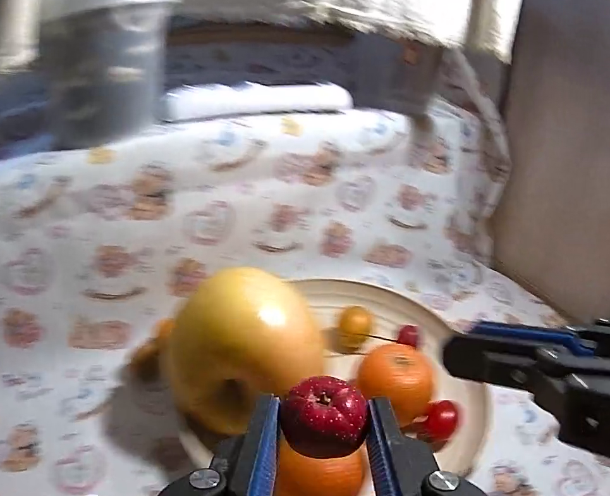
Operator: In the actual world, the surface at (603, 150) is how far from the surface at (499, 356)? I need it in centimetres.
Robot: About 29.9cm.
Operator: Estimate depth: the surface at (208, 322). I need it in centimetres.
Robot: About 17.3cm.
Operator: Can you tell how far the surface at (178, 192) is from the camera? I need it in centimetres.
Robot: About 24.7cm.
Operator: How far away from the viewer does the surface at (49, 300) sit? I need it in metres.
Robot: About 0.222m.
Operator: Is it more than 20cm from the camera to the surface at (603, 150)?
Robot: Yep.
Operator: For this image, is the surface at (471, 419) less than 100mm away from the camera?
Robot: Nope.
